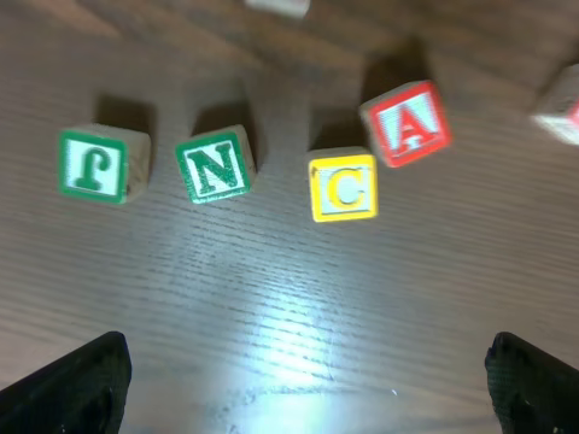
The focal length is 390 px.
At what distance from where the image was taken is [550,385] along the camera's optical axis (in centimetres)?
6.8

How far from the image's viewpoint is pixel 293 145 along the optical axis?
0.20 m

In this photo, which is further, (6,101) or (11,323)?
(11,323)

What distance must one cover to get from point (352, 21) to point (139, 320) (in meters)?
0.20

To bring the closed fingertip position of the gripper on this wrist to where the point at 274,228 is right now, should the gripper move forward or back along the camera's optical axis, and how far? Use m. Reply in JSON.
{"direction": "forward", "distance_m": 0.124}

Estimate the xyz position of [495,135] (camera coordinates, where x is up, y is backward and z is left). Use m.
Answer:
(0.043, -0.201, -0.108)

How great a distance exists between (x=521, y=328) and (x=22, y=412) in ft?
0.84

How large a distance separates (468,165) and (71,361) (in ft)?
0.65

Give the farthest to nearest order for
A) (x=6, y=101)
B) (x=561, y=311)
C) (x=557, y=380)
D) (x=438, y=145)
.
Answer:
(x=561, y=311) > (x=6, y=101) > (x=438, y=145) > (x=557, y=380)

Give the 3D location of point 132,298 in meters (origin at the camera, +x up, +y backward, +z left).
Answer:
(-0.048, -0.233, 0.092)

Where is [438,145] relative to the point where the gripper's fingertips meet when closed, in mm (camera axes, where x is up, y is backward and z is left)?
(66, -78, -64)

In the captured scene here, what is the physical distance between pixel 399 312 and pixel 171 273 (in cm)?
13.6

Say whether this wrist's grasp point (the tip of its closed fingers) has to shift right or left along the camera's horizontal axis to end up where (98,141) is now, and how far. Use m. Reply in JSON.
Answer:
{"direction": "left", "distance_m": 0.087}

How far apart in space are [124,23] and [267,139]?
3.41 inches

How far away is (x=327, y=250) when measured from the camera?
22.2 cm

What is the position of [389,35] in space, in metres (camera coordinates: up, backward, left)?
(0.088, -0.188, -0.049)

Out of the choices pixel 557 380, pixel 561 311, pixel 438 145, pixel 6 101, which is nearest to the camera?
pixel 557 380

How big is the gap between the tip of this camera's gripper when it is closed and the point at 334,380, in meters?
0.17

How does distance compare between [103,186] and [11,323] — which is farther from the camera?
[11,323]

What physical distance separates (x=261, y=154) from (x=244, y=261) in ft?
0.20

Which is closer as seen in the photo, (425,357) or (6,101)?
(6,101)

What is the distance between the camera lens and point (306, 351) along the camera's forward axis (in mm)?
242

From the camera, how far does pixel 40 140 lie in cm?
20.7

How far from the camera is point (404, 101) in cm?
16.9

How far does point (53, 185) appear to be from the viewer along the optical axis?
0.21 meters

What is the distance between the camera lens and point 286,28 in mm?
189

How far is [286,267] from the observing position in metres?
0.23
